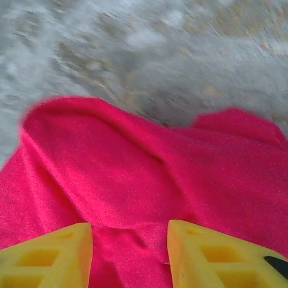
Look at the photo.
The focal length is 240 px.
Along the camera's viewing axis, the t-shirt at (x=175, y=174) is 0.165 m out.
Along the camera's viewing axis, the point at (x=84, y=83) is 0.253 m out.
Along the camera's viewing axis, the point at (x=257, y=110) is 0.173 m out.
Along the camera's viewing axis, the point at (x=16, y=88) is 0.322 m out.
